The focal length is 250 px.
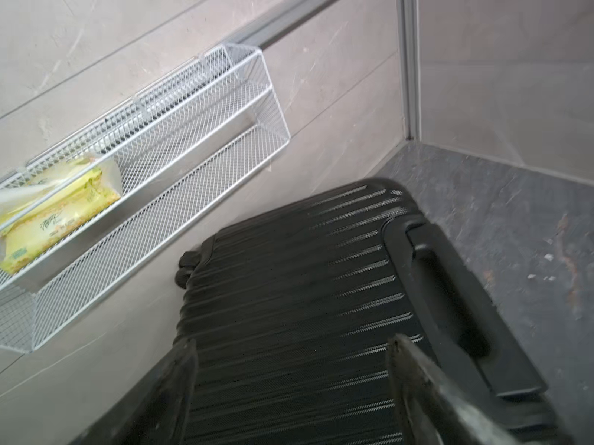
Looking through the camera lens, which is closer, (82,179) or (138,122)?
(82,179)

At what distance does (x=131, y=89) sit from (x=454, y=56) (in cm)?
66.9

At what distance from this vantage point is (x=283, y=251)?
356 millimetres

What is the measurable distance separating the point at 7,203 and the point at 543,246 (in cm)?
74.8

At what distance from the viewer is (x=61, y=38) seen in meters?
0.28

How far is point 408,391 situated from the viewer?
8.0 centimetres

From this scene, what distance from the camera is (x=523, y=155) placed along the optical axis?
1.945ft

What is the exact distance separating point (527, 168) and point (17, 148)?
878 mm

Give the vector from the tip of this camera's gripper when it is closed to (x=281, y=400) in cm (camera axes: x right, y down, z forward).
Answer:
(-1.3, 11.2, 14.7)

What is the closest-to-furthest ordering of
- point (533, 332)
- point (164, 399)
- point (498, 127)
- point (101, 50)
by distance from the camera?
1. point (164, 399)
2. point (101, 50)
3. point (533, 332)
4. point (498, 127)

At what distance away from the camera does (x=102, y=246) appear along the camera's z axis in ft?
1.25

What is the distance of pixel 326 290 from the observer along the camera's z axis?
29.7 centimetres

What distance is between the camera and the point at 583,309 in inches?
14.75

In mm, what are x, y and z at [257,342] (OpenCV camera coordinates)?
(-46, 127, 286)

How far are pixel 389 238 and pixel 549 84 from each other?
19.51 inches

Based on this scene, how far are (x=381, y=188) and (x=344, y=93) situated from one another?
1.103 ft

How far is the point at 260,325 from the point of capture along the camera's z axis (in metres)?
0.30

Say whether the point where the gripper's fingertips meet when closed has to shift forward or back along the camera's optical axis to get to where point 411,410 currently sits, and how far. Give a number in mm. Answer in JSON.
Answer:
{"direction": "back", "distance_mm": 18}

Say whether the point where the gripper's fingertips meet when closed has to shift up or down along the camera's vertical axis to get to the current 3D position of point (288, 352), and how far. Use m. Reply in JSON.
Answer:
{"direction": "down", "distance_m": 0.081}

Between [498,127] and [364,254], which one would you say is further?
[498,127]

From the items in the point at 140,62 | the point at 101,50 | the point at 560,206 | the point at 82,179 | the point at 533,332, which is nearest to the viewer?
the point at 82,179

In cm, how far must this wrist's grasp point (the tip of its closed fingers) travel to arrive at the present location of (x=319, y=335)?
18.6

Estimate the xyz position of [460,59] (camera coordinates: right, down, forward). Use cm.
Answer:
(37.4, -35.0, 57.0)

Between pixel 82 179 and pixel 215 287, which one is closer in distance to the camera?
pixel 82 179

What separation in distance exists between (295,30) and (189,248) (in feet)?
1.47

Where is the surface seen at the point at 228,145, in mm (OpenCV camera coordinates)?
(-128, -136, 461)

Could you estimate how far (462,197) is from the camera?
559 millimetres
